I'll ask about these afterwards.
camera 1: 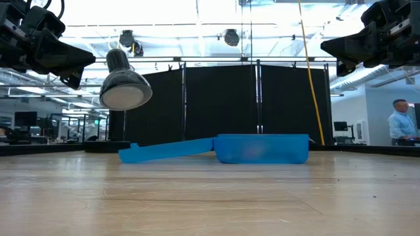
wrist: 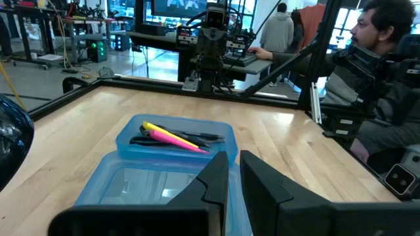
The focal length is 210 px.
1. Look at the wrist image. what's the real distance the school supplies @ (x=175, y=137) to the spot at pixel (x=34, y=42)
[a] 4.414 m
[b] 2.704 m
a
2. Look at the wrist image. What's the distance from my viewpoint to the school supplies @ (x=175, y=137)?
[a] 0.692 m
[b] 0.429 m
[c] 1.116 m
b
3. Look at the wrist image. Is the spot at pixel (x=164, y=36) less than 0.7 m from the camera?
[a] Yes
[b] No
b
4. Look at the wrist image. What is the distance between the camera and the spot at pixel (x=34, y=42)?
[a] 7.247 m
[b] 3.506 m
b
